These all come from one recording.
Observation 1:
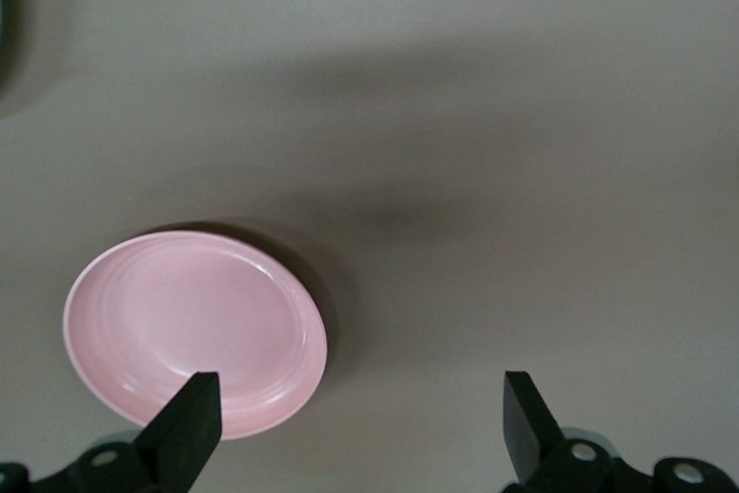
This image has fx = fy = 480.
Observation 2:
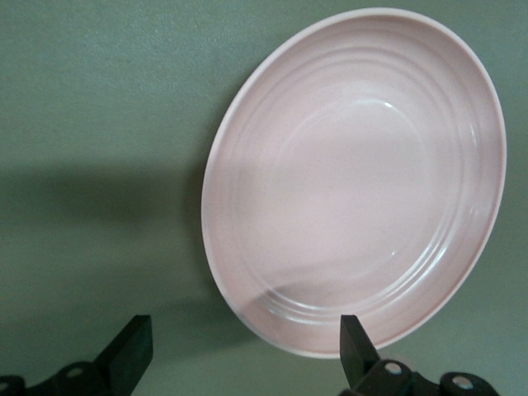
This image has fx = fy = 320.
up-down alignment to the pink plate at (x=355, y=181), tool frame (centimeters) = up 7
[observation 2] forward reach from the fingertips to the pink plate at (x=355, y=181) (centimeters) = 4
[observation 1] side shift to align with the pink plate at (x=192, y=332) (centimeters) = left 16
